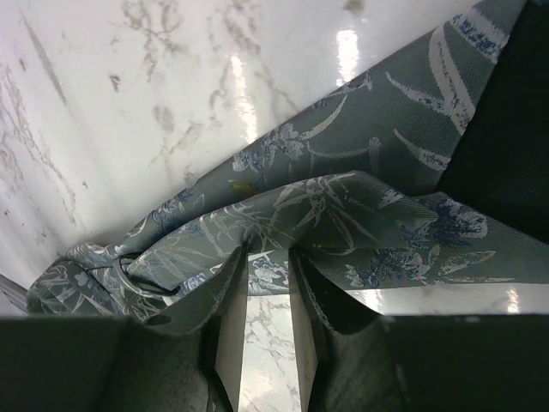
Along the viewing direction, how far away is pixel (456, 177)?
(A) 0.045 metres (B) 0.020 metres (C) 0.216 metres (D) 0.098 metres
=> D
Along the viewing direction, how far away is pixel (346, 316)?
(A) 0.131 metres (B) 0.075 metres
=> B
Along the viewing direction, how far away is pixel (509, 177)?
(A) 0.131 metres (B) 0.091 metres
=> B
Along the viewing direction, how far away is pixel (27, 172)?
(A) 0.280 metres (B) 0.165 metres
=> A
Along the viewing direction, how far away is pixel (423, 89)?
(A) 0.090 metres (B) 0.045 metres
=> A
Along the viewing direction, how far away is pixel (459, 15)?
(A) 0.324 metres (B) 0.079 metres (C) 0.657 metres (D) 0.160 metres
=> B
